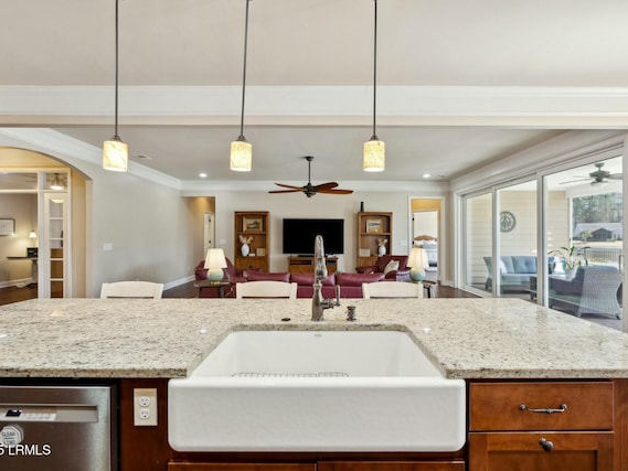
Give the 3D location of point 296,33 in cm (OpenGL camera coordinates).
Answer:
(-11, 127, -211)

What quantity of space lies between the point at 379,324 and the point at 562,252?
4.27 m

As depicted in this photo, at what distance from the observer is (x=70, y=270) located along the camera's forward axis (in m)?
4.99

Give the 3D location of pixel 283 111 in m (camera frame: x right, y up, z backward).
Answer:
(-0.26, 1.05, -2.86)

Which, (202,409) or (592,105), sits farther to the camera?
(592,105)

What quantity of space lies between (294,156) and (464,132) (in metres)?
2.44

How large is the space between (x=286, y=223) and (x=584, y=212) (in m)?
5.33

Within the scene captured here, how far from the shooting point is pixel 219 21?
2.01 meters

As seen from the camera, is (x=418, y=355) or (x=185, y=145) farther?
(x=185, y=145)

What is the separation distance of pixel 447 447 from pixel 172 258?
7.46m

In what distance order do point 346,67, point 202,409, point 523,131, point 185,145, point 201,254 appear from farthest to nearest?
point 201,254 > point 185,145 > point 523,131 > point 346,67 > point 202,409

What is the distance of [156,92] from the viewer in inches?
113

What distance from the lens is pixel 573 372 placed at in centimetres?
96

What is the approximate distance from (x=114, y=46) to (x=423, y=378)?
270 cm

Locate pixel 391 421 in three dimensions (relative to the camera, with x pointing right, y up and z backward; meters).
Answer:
(0.21, -0.51, -0.92)

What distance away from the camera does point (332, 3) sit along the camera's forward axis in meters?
1.85

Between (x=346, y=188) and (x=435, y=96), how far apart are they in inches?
190

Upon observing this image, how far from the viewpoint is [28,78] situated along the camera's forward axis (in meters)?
2.72

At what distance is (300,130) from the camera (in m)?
4.00

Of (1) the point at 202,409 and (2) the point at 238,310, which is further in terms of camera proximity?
(2) the point at 238,310

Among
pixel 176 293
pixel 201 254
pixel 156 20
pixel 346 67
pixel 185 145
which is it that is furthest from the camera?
pixel 201 254

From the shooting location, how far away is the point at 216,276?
4158 millimetres

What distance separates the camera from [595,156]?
378 centimetres
